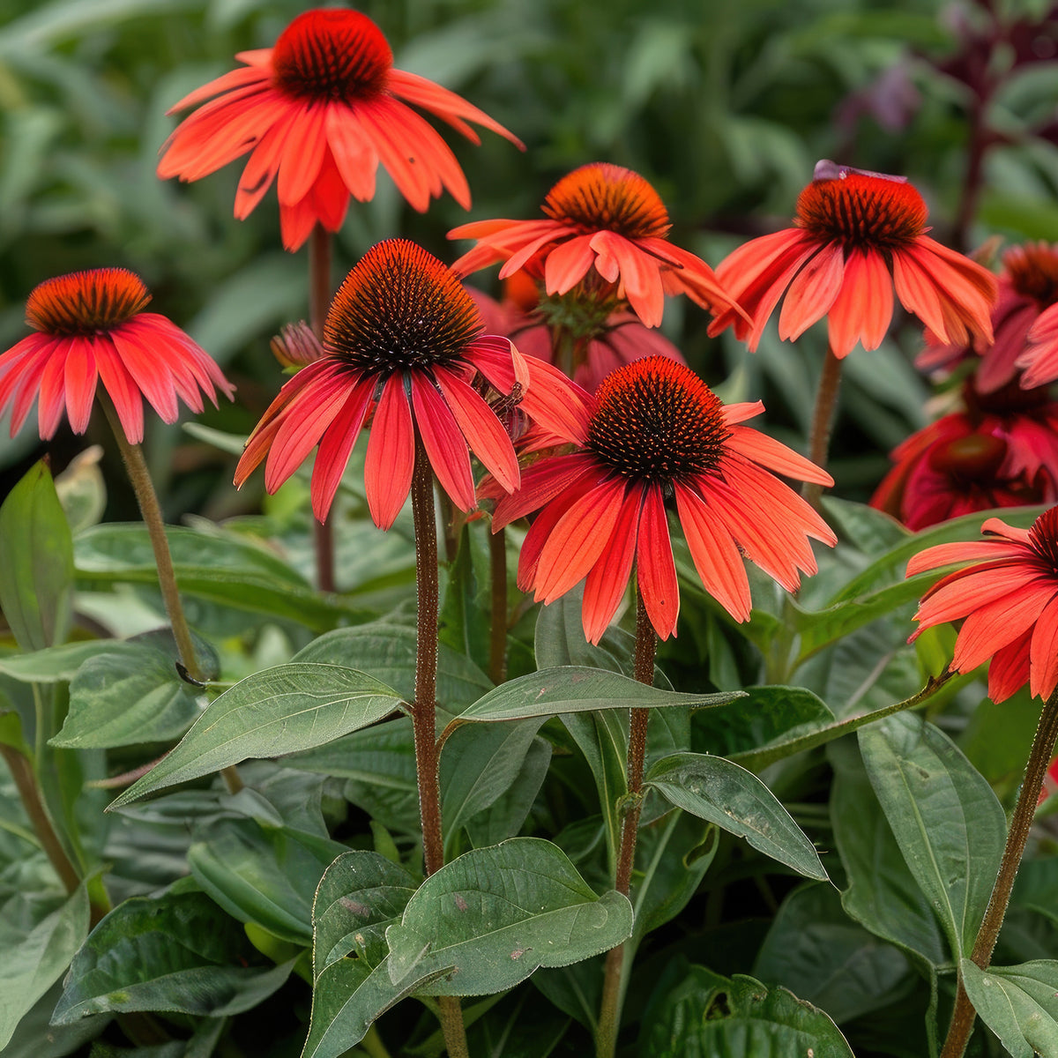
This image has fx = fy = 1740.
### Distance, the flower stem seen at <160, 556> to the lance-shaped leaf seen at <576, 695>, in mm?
About 144 mm, straight-line.

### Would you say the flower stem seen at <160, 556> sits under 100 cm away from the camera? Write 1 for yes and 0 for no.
1

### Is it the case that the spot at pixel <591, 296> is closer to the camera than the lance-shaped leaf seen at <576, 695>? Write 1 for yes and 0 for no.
0

